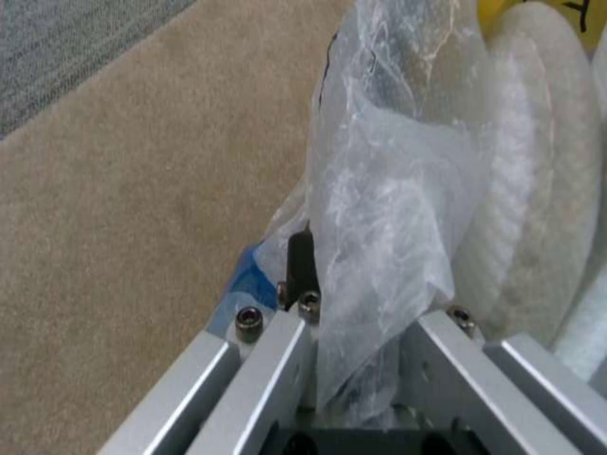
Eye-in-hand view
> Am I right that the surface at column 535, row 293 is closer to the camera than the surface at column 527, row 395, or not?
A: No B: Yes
A: No
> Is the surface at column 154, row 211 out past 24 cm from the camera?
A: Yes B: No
A: Yes
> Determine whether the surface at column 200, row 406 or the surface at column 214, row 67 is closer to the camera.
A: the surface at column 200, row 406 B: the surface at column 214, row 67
A: the surface at column 200, row 406
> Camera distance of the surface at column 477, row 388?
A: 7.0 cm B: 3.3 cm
A: 7.0 cm
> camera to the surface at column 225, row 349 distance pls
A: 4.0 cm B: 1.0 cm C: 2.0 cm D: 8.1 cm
D: 8.1 cm
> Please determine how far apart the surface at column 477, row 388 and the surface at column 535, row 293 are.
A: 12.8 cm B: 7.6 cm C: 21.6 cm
B: 7.6 cm
